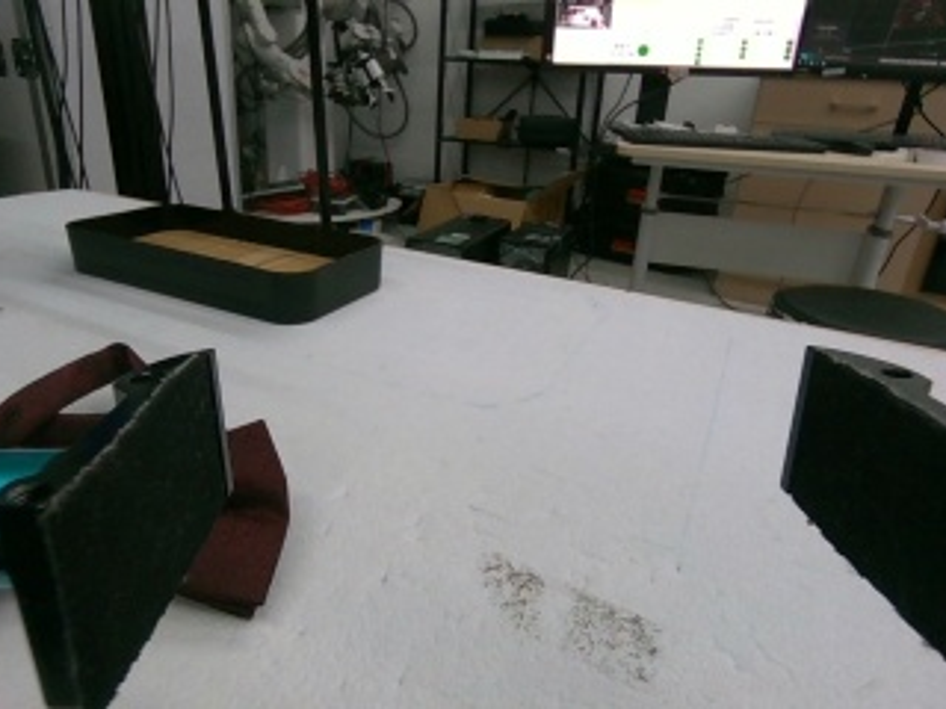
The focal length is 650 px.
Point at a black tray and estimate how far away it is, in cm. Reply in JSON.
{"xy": [288, 299], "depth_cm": 35.1}
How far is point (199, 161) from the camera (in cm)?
211.1
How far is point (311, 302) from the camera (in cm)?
35.6
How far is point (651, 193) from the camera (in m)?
1.733
